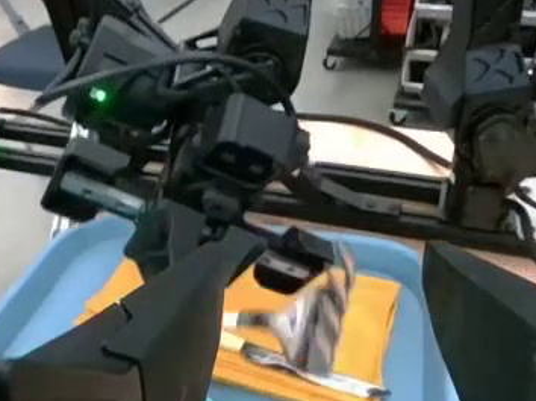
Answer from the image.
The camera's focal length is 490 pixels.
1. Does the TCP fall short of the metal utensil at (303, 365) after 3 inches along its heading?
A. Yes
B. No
A
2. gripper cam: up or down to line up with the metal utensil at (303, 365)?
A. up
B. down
B
